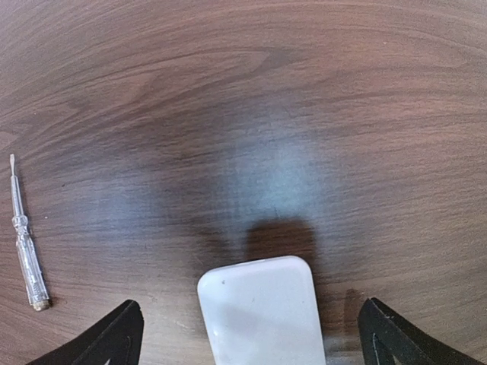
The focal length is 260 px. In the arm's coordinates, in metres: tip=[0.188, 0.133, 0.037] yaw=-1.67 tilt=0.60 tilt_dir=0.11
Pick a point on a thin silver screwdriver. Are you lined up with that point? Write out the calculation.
Thin silver screwdriver: pixel (38, 294)
Spot straight below the gripper: (255, 309)
Offset right in the picture ≈ -0.156 m
Offset up in the picture ≈ -0.018 m (as if seen from straight overhead; perspective puts the point's pixel above the landing spot)
Picture right, in the arm's axes = (cos(yaw), sin(yaw)) = (cos(-1.67), sin(-1.67)) = (-0.099, -0.995)
Picture up, in the arm's axes = (-sin(yaw), cos(yaw)) = (0.995, -0.099)
Move = offset right * picture right + offset up * picture up = -0.156 * (-0.099, -0.995) + (-0.018) * (0.995, -0.099) = (-0.002, 0.157) m
Target = tip + move = (0.188, 0.133) + (-0.002, 0.157) = (0.186, 0.290) m
Distance to move = sqrt((-0.002)^2 + 0.157^2) = 0.157 m
Lined up (within 0.02 m)? 0.157 >= 0.02, so no
